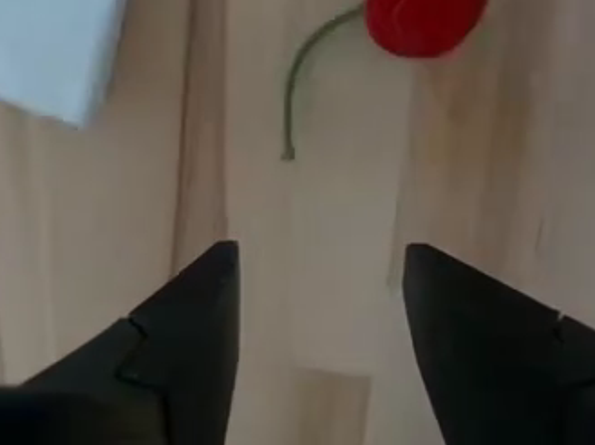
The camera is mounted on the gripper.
Prompt: Compute the distance between the fingertips and the thin green stem. [m] Just the number.
Response: 0.056

